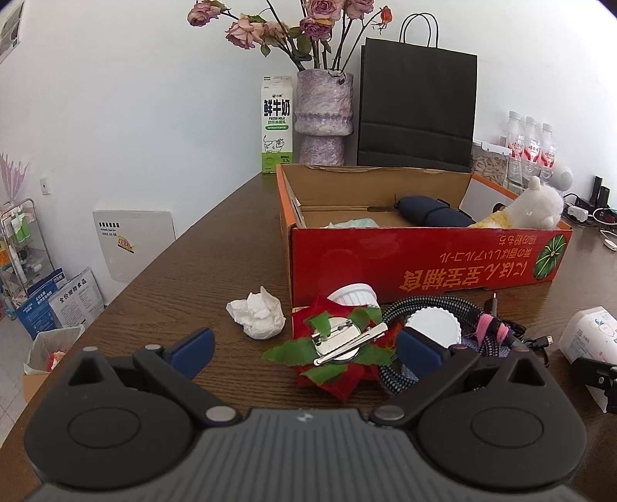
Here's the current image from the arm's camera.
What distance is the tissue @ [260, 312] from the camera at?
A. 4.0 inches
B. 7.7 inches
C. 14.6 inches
B
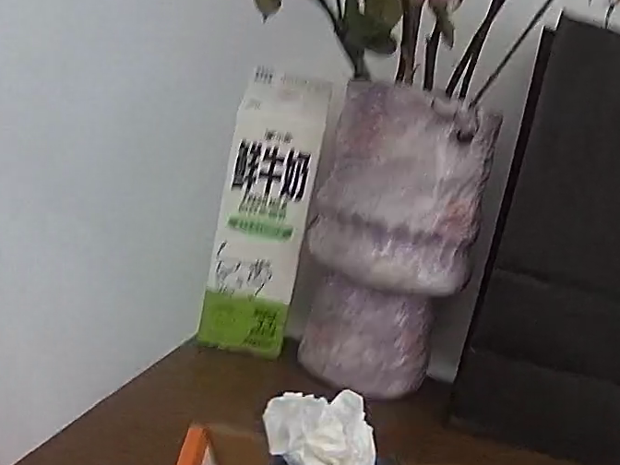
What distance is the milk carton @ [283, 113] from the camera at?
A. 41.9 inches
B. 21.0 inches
B
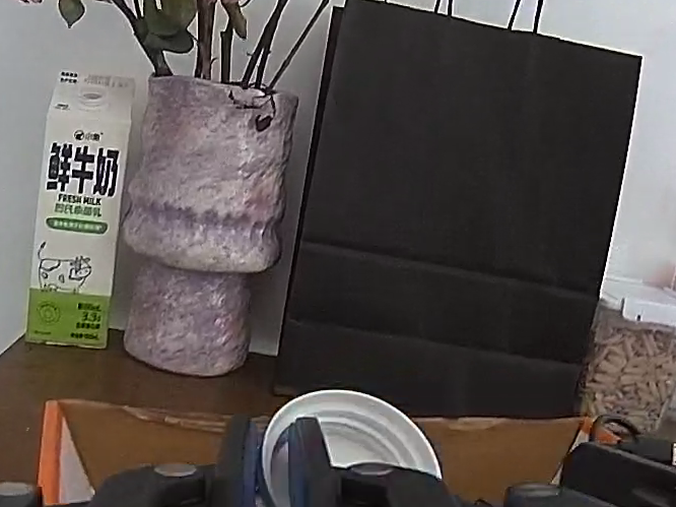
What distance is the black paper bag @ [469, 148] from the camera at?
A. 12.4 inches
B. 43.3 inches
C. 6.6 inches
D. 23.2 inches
D
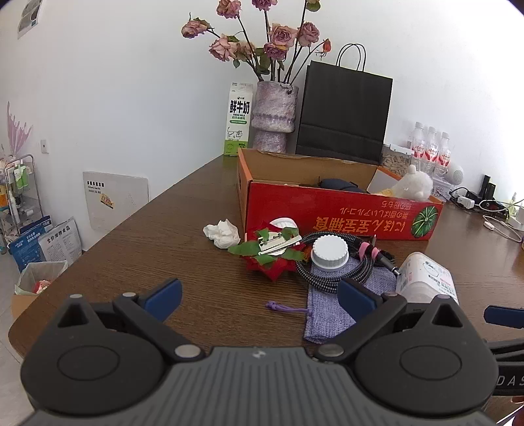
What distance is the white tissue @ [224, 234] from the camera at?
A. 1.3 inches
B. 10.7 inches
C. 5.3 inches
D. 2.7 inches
B
